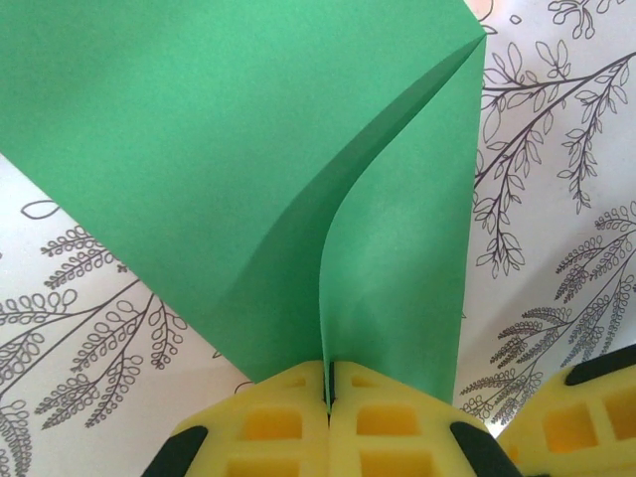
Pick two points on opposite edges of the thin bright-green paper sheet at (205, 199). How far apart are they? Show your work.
Real size ≈ 9.3 cm
Opposite edges: (54, 199), (470, 199)
Size in the image = 470 - 54 = 416 px
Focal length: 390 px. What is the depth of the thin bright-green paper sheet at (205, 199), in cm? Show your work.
Distance = focal length × real size / size in the image = 390 × 9.3 / 416 = 8.7 cm
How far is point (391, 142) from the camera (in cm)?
9.0
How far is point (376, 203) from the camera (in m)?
0.090
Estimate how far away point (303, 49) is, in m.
0.083
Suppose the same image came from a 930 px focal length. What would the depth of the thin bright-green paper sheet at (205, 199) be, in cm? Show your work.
Distance = focal length × real size / size in the image = 930 × 9.3 / 416 = 20.8 cm
